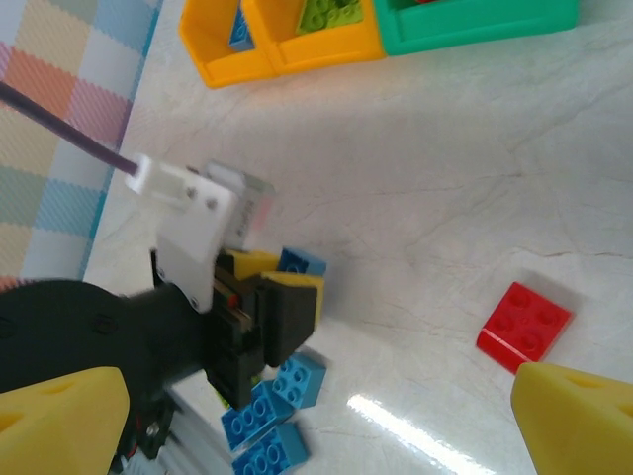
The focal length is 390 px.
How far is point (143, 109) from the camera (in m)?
0.622
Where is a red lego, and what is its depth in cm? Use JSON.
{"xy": [524, 322], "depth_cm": 20.8}
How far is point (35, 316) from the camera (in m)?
0.124
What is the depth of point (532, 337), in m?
0.204
